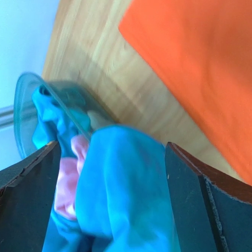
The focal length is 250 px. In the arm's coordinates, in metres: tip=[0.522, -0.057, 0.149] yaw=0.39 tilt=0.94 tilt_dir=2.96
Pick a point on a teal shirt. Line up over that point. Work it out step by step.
Teal shirt: pixel (124, 189)
Spot straight below the gripper: (222, 100)
Offset right in the image ≈ -0.013 m
Offset up in the image ≈ -0.052 m
Image right, in the arm's axes = (cos(yaw), sin(yaw)) = (cos(0.39), sin(0.39)) = (0.925, 0.380)
Image up, in the arm's axes = (-sin(yaw), cos(yaw)) = (-0.380, 0.925)
Move = offset right × image right + offset up × image up = -0.013 × (0.925, 0.380) + (-0.052) × (-0.380, 0.925) = (0.008, -0.053) m
Goal = tip + move = (0.522, -0.057) + (0.008, -0.053) = (0.530, -0.110) m
Distance to move = √(0.008² + (-0.053)²) = 0.054 m
Lined up before moving (within 0.02 m)? 0.054 ≥ 0.02, so no
